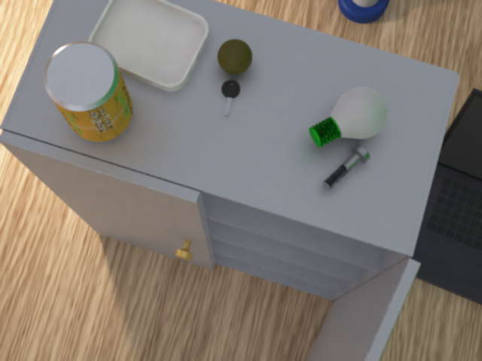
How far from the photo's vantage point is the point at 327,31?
4.953 feet

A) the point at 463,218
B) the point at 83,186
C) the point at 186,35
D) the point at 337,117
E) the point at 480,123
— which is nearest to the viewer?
the point at 337,117

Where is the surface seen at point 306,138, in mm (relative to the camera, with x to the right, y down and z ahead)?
(74, -48, 807)

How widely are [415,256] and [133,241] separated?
0.537 m

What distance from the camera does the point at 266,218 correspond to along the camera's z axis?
3.085 feet

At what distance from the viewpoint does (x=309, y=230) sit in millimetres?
937

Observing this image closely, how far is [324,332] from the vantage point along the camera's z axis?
1.261 metres

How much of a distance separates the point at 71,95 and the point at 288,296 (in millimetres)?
783

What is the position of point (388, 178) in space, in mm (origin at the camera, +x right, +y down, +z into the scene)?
(163, -2, 797)

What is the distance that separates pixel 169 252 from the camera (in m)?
1.316

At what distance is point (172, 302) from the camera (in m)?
1.370

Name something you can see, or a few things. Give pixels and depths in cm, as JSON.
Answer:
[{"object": "tray", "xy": [152, 40], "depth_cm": 83.1}, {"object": "bolt", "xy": [348, 165], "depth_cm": 78.2}]

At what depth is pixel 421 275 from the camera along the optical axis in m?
1.375

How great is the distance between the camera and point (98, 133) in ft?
2.528

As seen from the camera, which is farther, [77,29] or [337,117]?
[77,29]

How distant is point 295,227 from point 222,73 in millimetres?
235

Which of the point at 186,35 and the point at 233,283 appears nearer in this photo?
the point at 186,35

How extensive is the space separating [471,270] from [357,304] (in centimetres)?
46.0
